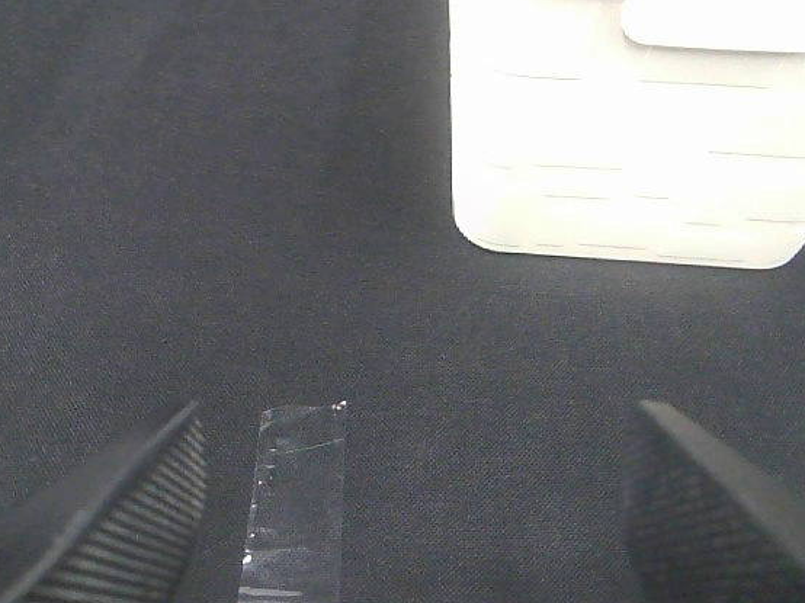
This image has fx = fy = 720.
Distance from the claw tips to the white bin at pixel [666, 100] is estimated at 26 cm.
